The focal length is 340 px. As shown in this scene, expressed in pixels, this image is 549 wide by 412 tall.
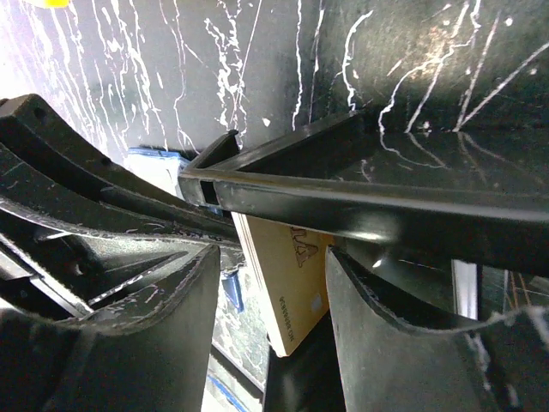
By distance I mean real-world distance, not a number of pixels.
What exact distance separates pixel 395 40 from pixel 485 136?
0.05 m

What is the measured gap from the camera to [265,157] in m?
0.10

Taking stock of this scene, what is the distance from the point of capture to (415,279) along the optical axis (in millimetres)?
154

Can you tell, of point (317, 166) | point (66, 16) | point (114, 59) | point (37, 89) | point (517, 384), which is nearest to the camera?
point (517, 384)

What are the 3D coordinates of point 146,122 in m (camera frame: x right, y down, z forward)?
(-0.107, -0.071, 0.272)

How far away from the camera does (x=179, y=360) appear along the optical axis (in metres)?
0.09

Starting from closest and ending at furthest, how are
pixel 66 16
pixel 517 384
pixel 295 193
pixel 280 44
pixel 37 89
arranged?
pixel 517 384, pixel 295 193, pixel 280 44, pixel 66 16, pixel 37 89

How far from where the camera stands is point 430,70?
0.11 meters

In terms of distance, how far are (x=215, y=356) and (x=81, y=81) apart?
0.34m

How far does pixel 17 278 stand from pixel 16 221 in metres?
0.03

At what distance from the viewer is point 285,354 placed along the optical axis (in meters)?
0.15

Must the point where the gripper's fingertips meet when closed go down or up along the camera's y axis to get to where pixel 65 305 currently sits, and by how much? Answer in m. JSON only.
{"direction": "down", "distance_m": 0.023}

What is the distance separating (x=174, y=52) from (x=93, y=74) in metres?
0.14

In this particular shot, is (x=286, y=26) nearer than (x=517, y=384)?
No

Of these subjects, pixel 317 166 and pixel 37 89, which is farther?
pixel 37 89

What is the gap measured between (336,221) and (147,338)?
0.04 metres

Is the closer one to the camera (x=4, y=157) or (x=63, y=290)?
(x=4, y=157)

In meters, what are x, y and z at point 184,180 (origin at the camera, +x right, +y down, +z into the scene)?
(-0.027, -0.008, 0.098)

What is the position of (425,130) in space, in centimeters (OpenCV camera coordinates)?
(5.4, -2.9, 12.4)

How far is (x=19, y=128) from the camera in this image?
0.13m

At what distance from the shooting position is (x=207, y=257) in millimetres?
124

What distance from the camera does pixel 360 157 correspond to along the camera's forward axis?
0.10 metres

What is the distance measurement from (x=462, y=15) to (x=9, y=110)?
0.17 metres

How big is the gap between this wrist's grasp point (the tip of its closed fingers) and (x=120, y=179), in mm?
80

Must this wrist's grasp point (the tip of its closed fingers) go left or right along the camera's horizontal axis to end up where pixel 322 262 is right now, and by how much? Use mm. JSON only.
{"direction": "right", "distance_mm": 24}

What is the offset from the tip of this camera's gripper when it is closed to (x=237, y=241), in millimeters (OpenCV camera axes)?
(-19, -3, 23)

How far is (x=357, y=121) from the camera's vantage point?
0.14 meters
